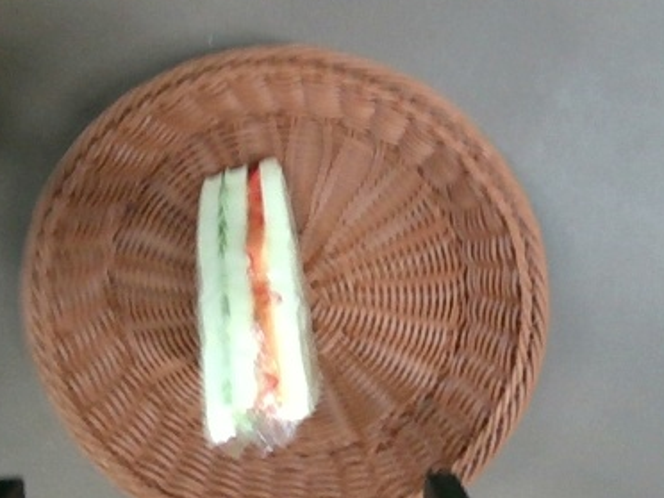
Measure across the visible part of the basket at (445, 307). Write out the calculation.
Physical span ≈ 29.0 cm
Edges: (78, 444), (492, 148)
Apparent span = √((492 − 78)² + (444 − 148)²) = 509 px
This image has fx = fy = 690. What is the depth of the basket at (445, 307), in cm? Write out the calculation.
Depth = focal length × physical span / apparent span = 690 × 29.0 / 509 = 39.3 cm
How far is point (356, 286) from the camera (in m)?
0.42
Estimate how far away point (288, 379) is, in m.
0.33
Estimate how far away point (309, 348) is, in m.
0.35
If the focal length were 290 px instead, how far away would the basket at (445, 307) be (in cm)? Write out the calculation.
Depth = focal length × physical span / apparent span = 290 × 29.0 / 509 = 16.5 cm
